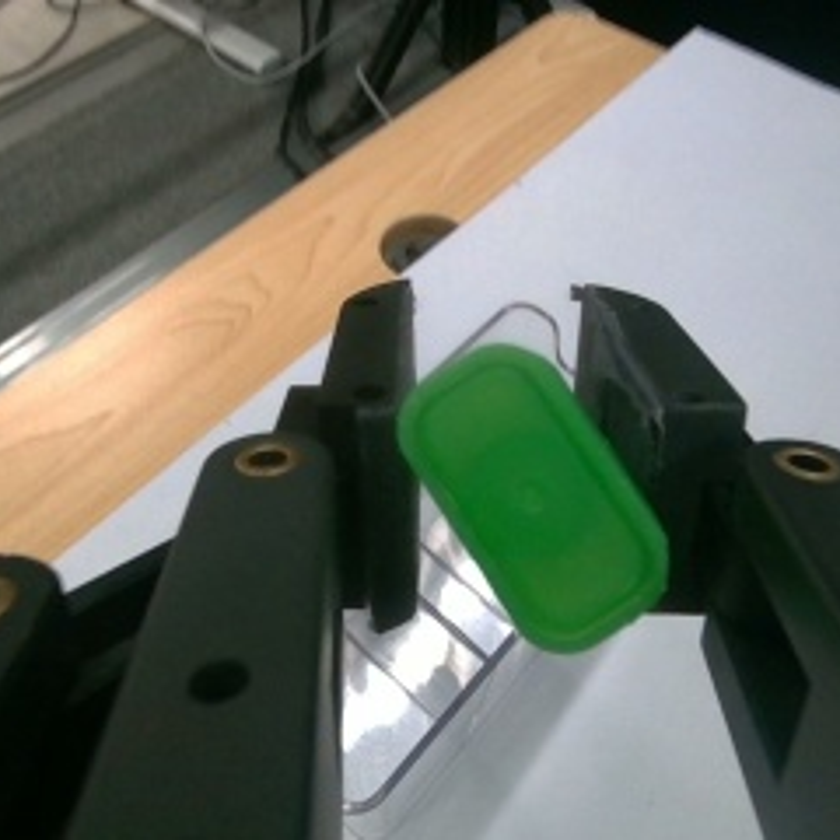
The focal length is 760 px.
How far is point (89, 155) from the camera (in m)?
1.386
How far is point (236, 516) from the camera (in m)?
0.069
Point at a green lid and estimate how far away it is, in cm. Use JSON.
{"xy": [512, 463], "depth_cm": 8.2}
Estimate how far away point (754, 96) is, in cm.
44.6
